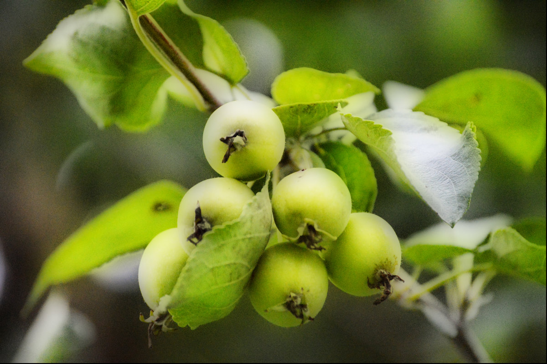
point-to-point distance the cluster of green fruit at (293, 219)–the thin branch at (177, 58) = 3.1 inches
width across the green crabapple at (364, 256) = 0.9 inches
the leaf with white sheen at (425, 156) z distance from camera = 6.0 inches
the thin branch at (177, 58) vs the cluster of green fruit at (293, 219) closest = The cluster of green fruit
